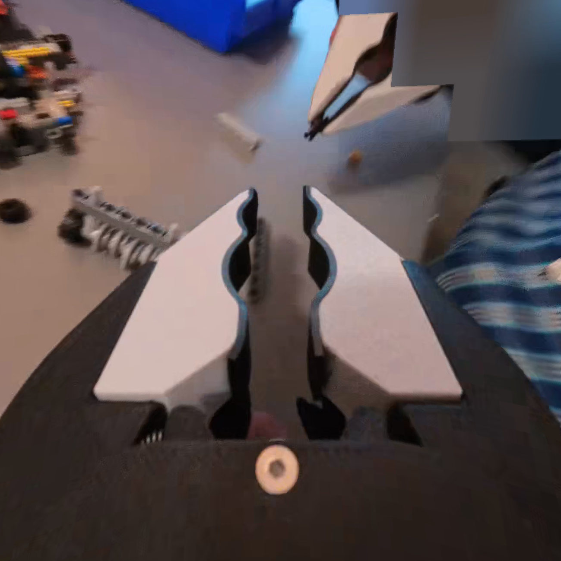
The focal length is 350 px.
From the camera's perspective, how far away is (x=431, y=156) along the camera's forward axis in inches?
12.22

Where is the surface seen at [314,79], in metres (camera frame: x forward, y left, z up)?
(0.319, -0.035, 0.204)

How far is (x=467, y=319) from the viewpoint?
7.9cm

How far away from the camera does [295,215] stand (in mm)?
231

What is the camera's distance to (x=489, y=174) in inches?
12.86

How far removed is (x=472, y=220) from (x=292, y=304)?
4.89 inches

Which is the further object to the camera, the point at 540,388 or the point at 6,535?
the point at 540,388

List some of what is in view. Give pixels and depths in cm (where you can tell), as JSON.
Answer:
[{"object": "black holed beam", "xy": [259, 258]}, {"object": "grey sub-assembly", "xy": [120, 231], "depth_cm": 16.9}]

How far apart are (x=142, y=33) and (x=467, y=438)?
14.12 inches

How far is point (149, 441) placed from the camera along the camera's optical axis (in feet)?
0.22

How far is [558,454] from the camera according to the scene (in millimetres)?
59

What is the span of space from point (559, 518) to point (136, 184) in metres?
0.22

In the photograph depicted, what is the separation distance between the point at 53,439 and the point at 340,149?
27.1 cm

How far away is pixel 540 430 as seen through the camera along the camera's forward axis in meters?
0.06

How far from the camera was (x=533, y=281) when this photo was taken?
0.16m

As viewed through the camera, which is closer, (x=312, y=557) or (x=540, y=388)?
(x=312, y=557)

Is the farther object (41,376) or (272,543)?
(41,376)

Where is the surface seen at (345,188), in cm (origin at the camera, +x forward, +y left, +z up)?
(25.7, -5.0, 7.3)
